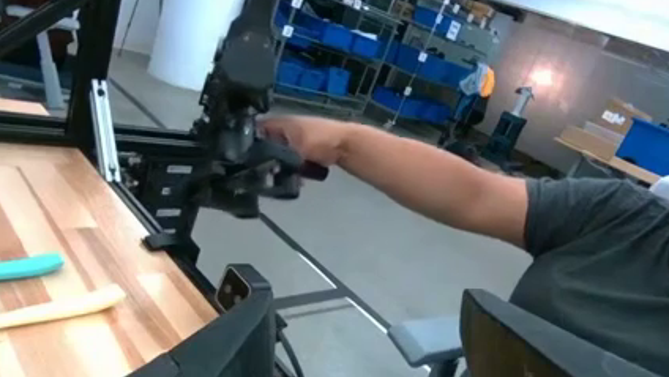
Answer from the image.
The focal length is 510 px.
Of pixel (101, 177) and pixel (426, 100), nearest the camera position is pixel (101, 177).
Seen from the camera, pixel (605, 262) lies at a depth of 2 ft.
Pixel (510, 2) is at a depth of 17 ft.
